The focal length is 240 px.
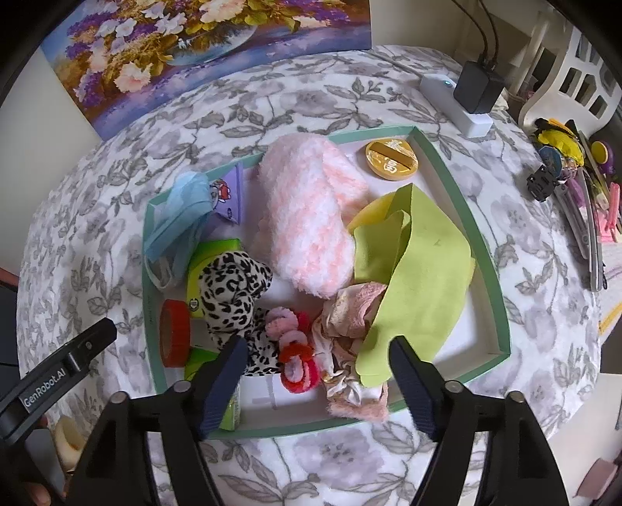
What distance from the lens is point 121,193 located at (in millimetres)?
256

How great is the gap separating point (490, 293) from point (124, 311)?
36.9 centimetres

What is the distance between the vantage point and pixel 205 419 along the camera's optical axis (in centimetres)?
6.2

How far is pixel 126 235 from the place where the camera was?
0.233m

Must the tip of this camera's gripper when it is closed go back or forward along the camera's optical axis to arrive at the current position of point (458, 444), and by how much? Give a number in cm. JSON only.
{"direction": "back", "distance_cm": 8.6}

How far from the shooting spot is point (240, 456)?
163 millimetres

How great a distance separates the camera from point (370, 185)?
0.213 metres

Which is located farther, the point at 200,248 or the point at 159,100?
the point at 159,100

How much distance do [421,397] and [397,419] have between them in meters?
0.123

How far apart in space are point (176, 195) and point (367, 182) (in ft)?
0.571

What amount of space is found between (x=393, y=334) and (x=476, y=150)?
0.259 metres

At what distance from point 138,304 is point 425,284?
0.271m

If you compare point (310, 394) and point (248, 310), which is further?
point (310, 394)

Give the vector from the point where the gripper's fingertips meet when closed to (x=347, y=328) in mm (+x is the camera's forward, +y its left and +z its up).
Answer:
(10, -18, 4)

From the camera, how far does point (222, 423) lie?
0.495 feet

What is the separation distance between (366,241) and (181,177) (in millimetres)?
169

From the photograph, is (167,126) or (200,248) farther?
(167,126)

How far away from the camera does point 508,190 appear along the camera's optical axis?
203 mm

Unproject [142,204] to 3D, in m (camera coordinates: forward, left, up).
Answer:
(0.242, 0.223, 0.090)

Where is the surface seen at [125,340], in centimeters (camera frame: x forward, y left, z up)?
(20.0, 21.4, -7.5)

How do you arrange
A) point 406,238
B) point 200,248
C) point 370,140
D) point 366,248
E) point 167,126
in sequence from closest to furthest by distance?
point 406,238
point 366,248
point 200,248
point 370,140
point 167,126

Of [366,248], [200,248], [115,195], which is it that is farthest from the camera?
[115,195]

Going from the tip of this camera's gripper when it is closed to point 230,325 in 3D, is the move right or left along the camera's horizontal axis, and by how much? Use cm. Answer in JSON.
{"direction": "left", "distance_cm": 5.0}

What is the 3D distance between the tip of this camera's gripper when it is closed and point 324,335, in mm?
20

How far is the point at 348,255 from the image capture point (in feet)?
0.485

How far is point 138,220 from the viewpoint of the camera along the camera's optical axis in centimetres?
23.6

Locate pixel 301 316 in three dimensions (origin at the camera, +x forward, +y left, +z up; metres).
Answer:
(0.157, 0.009, -0.028)
